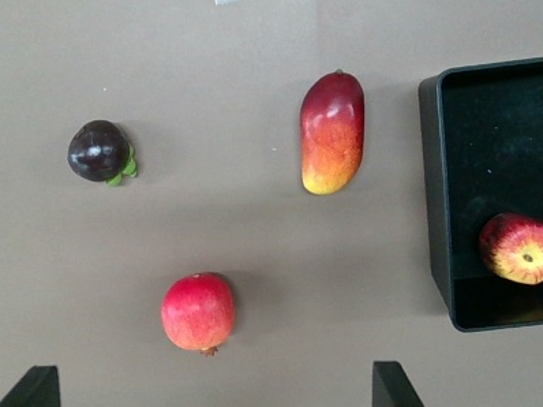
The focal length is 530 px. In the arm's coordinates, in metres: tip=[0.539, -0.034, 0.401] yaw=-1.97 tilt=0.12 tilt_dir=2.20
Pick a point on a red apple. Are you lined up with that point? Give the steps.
Red apple: pixel (519, 245)
Spot straight below the gripper: (266, 161)
Gap right in the image ≈ 0.249 m
Gap up in the image ≈ -0.077 m
Image right, in the arm's axes = (cos(yaw), sin(yaw)) = (cos(-1.97), sin(-1.97)) = (-0.389, -0.921)
Image up, in the arm's axes = (-sin(yaw), cos(yaw)) = (0.921, -0.389)
Move = gap right · image right + gap up · image up = 0.249 · (-0.389, -0.921) + (-0.077) · (0.921, -0.389) = (-0.168, -0.199) m
New position = tip + move = (0.539, -0.034) + (-0.168, -0.199) = (0.371, -0.233) m
Distance to move = √((-0.168)² + (-0.199)²) = 0.260 m
Lined up (within 0.02 m)? 0.260 ≥ 0.02, so no
